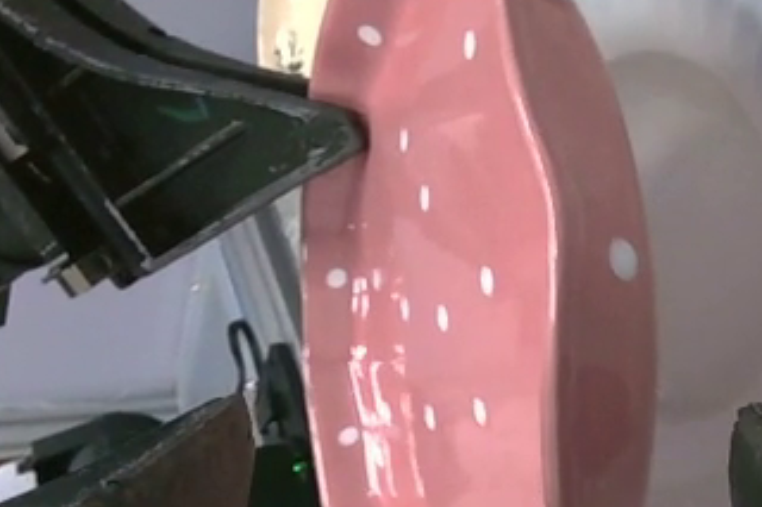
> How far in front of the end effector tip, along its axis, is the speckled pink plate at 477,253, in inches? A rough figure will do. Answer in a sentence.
The remaining forward travel before the fingers are even with the speckled pink plate at 477,253 is 2 inches.
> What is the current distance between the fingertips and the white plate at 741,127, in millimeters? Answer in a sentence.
Distance from the claw tips to the white plate at 741,127 is estimated at 142 millimeters.
